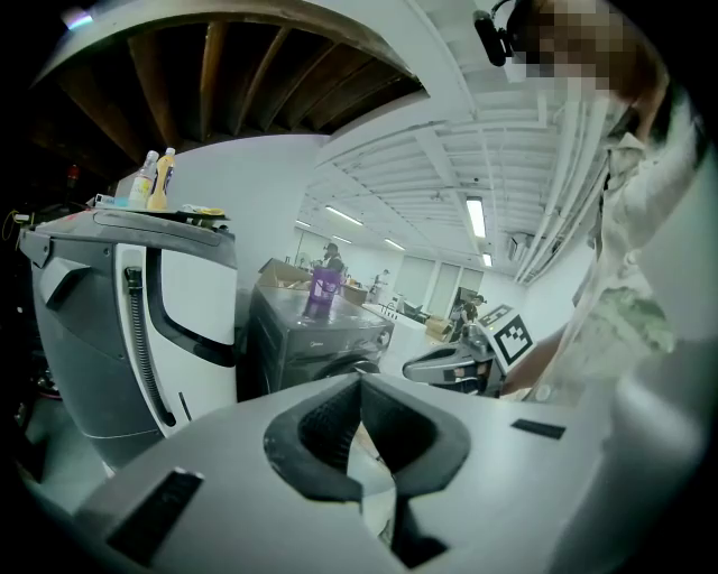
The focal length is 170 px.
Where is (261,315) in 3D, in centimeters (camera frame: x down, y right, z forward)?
(11.8, -42.5, 68.8)

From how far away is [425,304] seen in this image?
4753 mm

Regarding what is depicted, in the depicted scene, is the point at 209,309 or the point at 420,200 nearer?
the point at 209,309

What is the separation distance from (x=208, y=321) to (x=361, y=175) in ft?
10.318

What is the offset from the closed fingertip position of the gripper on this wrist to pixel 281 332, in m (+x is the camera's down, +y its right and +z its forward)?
(0.087, -0.256, 0.400)

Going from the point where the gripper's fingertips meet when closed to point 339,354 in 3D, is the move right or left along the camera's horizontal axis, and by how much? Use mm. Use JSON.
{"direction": "left", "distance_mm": 80}

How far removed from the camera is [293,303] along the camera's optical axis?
0.737 m

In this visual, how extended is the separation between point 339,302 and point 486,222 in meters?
3.248

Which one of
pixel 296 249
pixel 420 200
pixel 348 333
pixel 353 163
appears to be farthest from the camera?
pixel 296 249

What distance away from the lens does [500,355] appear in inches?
6.76

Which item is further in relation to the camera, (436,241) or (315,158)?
(436,241)

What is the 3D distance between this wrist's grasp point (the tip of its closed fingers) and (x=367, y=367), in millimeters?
713

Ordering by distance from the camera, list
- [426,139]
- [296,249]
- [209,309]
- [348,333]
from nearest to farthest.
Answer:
[209,309], [348,333], [426,139], [296,249]

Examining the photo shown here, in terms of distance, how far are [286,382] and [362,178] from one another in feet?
10.735

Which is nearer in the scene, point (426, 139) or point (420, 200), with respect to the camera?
point (426, 139)

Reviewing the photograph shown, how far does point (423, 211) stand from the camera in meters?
3.202

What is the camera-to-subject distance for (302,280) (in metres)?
1.567

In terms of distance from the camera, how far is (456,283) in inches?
183.13

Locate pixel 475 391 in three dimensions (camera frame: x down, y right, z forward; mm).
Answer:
(157, 179, 205)

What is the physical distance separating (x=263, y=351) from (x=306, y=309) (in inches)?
10.35

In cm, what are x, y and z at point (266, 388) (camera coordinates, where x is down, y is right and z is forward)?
(41.0, -37.7, 58.9)

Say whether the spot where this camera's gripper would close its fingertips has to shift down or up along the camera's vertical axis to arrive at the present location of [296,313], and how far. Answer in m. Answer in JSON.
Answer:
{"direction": "down", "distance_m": 0.040}

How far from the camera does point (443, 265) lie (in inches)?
191.96

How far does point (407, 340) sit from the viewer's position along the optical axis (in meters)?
2.951

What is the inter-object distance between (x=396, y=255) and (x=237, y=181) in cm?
438.6

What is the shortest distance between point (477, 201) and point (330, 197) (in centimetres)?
347.8

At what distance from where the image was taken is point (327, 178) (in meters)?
3.108
